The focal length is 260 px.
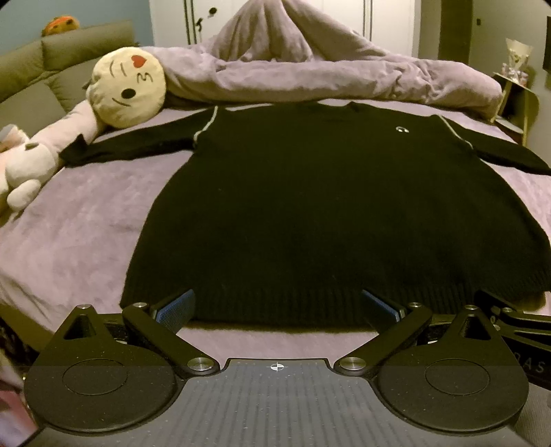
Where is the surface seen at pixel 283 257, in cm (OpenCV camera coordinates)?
(0.8, 2.9, 26.5)

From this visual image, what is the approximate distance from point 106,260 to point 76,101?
1.147 meters

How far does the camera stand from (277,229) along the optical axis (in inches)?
11.43

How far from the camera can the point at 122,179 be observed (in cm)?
41.7

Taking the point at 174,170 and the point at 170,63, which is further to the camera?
the point at 170,63

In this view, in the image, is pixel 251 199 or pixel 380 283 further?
pixel 251 199

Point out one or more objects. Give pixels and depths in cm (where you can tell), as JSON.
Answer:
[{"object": "black sweater", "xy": [310, 206], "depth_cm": 31.1}, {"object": "white plush toy", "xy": [21, 172]}, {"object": "bed", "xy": [79, 220], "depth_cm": 33.8}, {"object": "round cream pillow", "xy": [126, 88], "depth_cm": 61.1}, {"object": "heaped lilac duvet", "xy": [310, 69], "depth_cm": 68.4}]

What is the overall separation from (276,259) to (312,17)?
3.094 feet

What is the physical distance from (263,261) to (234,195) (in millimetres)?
115

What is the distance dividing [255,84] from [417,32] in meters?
2.028

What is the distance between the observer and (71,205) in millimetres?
369

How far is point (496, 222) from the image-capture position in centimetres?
27.4

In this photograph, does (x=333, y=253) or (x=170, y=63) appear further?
(x=170, y=63)

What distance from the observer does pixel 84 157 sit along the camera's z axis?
0.496 m

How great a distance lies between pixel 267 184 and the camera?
349mm

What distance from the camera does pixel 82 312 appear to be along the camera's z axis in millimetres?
75

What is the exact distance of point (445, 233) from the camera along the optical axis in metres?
0.266

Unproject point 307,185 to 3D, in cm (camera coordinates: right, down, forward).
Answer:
(4.2, -5.8, 34.5)
